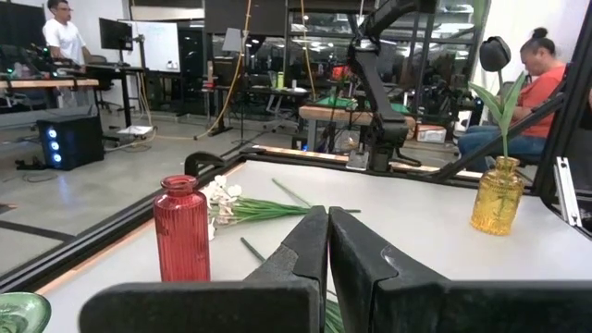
Suppose the camera faces due south. Is the green vase at (25, 308) on the west or east side of the red vase at (181, 204)?
A: west B: east

B

Which appears later when sweeping across the photo from right to left, the green vase at (25, 308) or the red vase at (181, 204)?
A: the red vase B: the green vase

B

A graduated filter darkens the photo progressively toward its top edge. Which of the red vase at (181, 204) or the green vase at (25, 308) gets darkened more?
A: the red vase B: the green vase

A

At a constant speed, which of the green vase at (25, 308) or the red vase at (181, 204) would the camera reach sooner if heading straight for it?
A: the red vase B: the green vase

B

